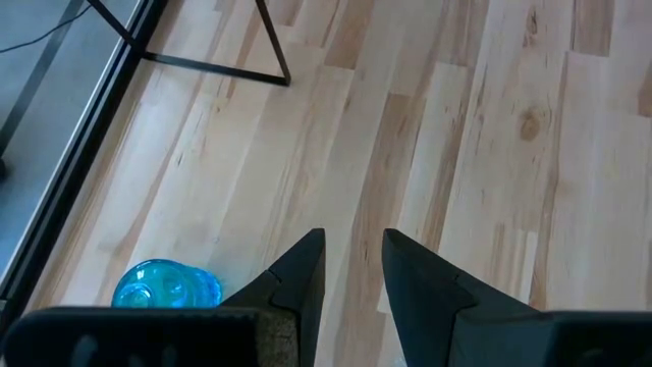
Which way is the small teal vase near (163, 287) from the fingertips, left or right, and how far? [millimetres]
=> Left 142 mm.
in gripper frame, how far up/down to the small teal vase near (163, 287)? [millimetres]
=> Down 110 mm.
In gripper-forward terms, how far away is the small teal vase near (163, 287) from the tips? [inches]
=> Roughly 4.8 in.
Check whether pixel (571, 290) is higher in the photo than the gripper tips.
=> No.
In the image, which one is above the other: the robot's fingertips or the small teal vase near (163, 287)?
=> The robot's fingertips.
